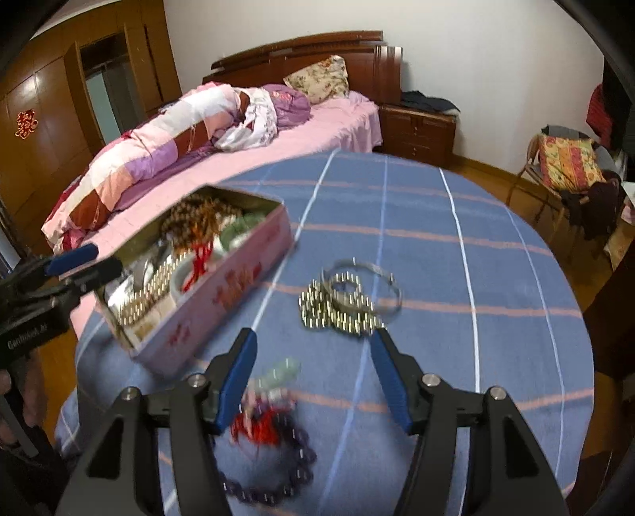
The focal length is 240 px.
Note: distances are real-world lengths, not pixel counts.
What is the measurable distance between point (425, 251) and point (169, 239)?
295mm

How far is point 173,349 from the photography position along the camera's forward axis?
0.526ft

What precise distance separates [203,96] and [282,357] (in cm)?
110.0

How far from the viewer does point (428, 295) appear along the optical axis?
194 mm

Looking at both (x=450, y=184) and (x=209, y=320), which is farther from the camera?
(x=450, y=184)

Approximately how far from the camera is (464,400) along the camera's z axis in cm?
6.4

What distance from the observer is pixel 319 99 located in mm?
1317

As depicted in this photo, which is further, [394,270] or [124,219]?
[124,219]

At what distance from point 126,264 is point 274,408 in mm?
236

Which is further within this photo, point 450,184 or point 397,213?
point 450,184

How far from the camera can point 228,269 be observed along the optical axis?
190 mm

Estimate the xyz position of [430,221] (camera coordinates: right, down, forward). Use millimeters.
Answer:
(140, -58, 254)

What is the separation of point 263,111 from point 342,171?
890mm

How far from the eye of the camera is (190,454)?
0.043 m

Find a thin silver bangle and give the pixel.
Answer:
[381, 278]

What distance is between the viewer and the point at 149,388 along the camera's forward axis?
6.14 inches

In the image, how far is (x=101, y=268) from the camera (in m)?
0.121

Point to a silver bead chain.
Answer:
(341, 313)

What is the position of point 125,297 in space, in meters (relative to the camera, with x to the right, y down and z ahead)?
(-0.208, 0.029, 0.216)
